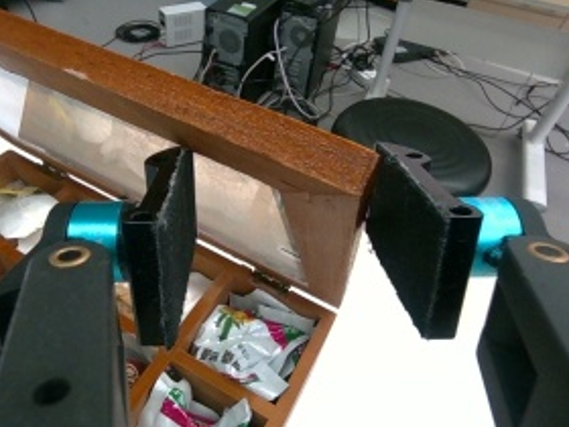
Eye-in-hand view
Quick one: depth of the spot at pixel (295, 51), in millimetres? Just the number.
1585
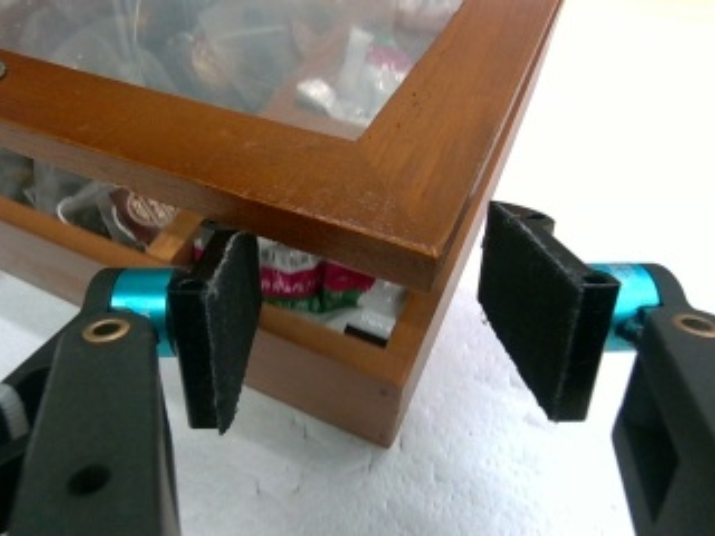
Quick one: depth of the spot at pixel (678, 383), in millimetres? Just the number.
63
